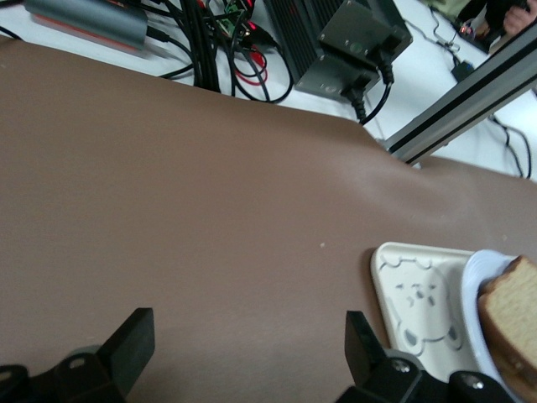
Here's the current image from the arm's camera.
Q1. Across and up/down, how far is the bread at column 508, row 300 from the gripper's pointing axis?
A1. The in-plane displacement from the gripper axis to the bread at column 508, row 300 amounts to 0.266 m right and 0.056 m down.

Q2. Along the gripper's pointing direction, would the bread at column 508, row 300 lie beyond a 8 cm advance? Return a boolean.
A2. True

